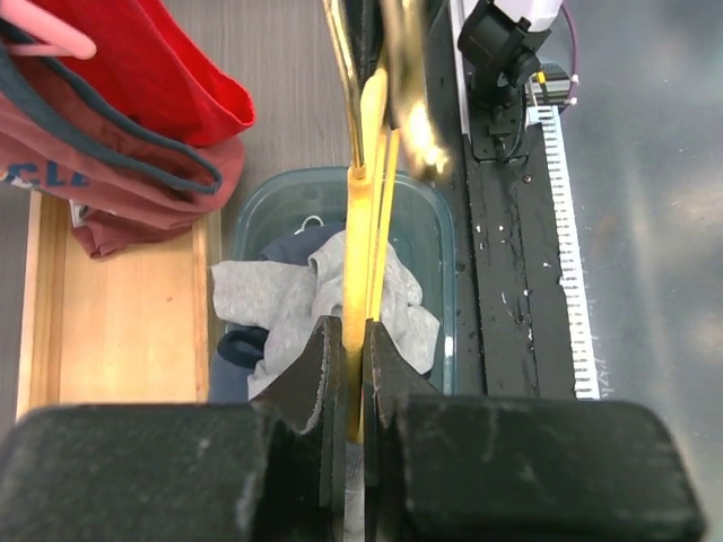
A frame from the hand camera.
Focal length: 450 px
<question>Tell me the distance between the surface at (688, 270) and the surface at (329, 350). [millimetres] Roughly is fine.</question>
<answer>580</answer>
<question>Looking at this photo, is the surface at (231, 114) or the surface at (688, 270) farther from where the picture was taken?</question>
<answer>surface at (688, 270)</answer>
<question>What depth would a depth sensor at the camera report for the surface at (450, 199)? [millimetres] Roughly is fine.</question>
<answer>584</answer>
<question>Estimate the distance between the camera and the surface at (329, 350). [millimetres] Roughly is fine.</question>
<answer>113</answer>
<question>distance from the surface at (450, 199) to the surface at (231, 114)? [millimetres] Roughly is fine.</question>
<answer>292</answer>
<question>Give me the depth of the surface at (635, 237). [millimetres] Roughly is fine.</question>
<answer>544</answer>
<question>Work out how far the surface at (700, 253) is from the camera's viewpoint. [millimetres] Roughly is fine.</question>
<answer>533</answer>
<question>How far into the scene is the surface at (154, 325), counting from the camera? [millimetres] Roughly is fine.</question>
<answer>573</answer>
